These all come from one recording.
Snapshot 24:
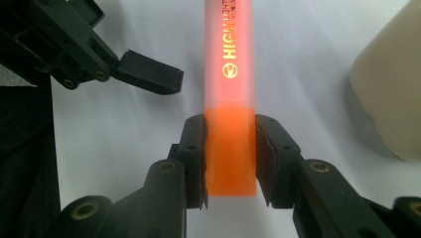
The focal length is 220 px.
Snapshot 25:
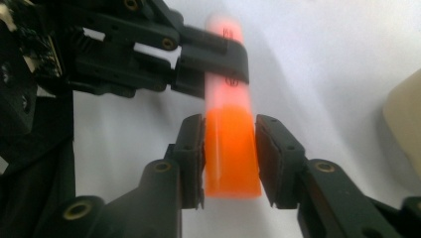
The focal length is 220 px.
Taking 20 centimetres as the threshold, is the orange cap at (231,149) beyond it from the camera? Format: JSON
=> {"answer": false}
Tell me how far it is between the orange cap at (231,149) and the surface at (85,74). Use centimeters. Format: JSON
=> {"answer_cm": 10.4}
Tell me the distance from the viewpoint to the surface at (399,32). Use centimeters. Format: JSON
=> {"answer_cm": 17.1}
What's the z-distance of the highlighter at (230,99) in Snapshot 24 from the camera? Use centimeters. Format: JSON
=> {"answer_cm": 8.6}
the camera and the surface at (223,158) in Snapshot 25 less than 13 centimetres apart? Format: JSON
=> {"answer": true}
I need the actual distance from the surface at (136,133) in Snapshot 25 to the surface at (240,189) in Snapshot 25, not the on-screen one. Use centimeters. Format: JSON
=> {"answer_cm": 12.4}
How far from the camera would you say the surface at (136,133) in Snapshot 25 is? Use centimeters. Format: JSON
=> {"answer_cm": 17.9}
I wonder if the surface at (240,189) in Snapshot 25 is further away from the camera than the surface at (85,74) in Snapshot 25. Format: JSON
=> {"answer": false}
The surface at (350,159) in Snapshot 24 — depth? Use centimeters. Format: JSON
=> {"answer_cm": 14.8}
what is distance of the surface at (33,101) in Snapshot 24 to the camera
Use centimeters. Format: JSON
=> {"answer_cm": 27.5}
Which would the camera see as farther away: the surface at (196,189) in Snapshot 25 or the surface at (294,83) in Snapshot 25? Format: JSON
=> {"answer": "surface at (294,83) in Snapshot 25"}
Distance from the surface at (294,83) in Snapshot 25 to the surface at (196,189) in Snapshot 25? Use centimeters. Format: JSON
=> {"answer_cm": 13.3}
